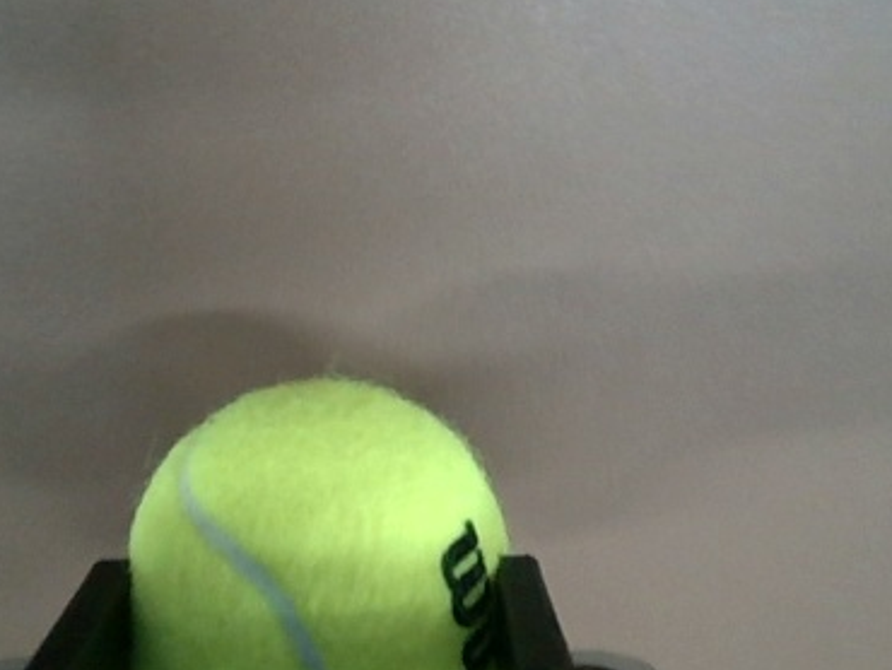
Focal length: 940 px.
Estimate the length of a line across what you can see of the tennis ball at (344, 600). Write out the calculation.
Physical size ≈ 5.3 cm
Edges: (130, 579), (485, 615)
Size in the image = √((485 − 130)² + (615 − 579)²) = 357 px
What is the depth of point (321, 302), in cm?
20.9
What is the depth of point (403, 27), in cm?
19.0
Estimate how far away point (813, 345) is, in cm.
21.6
